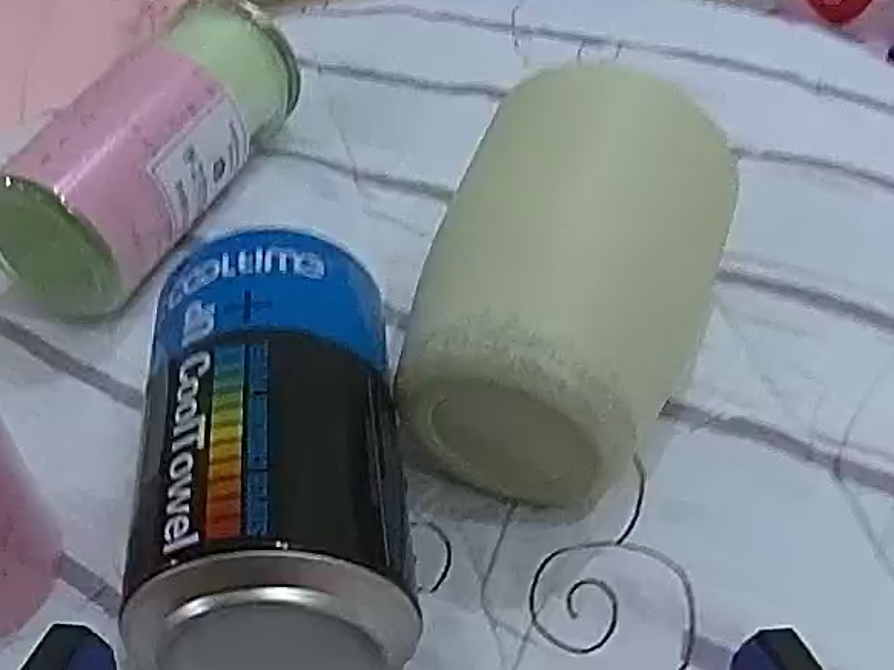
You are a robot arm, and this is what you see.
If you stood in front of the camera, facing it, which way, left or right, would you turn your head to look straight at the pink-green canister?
right
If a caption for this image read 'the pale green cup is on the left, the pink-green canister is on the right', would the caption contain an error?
yes
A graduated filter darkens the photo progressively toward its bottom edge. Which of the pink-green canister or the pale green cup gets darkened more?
the pale green cup
